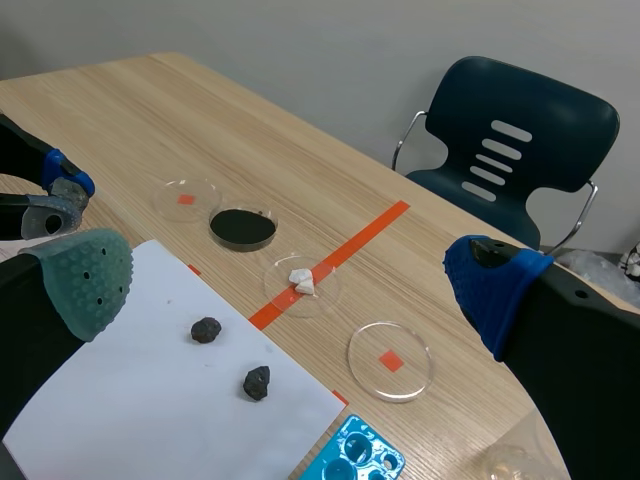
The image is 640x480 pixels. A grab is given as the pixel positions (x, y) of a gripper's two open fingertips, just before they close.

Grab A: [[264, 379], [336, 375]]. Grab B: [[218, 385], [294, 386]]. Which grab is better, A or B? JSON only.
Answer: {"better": "B", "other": "finger_hits_object"}

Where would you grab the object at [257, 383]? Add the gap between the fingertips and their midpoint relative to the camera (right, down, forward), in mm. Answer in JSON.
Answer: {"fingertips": [[232, 384], [280, 386]], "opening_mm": 43, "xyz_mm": [-63, 133, 352]}

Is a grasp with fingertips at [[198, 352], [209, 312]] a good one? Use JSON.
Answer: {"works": true}

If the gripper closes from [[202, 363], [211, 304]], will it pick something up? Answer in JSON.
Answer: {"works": true}

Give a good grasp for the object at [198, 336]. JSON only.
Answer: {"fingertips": [[202, 351], [210, 314]]}

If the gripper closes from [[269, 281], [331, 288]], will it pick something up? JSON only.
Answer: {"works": false, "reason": "slips"}

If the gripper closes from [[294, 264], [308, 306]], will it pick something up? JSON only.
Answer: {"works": true}

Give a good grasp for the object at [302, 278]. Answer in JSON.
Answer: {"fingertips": [[299, 301], [302, 267]]}

